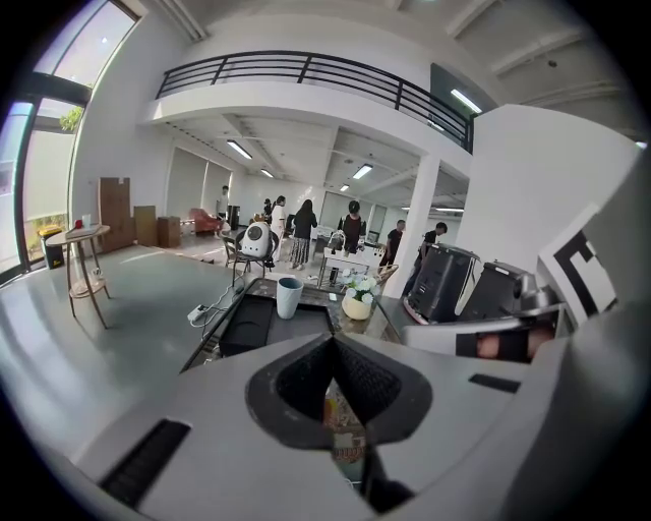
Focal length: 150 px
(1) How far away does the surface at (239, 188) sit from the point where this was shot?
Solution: The depth is 466.7 centimetres.
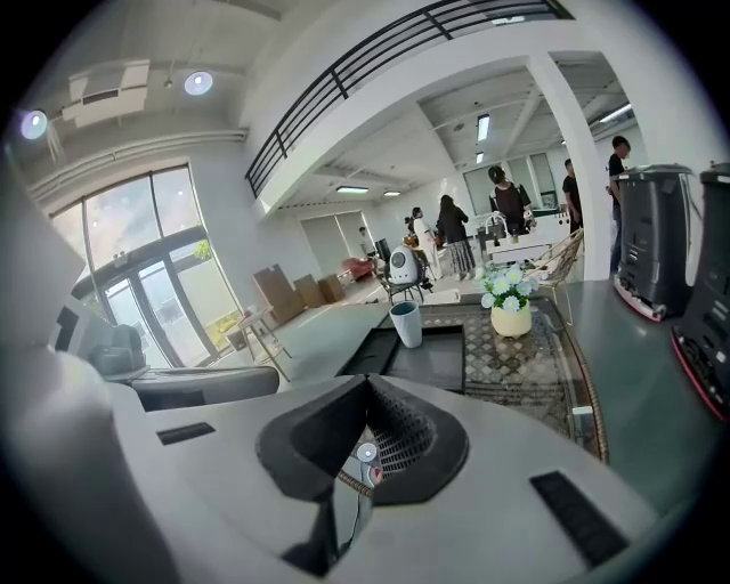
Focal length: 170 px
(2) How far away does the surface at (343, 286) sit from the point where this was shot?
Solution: The depth is 516.5 centimetres.
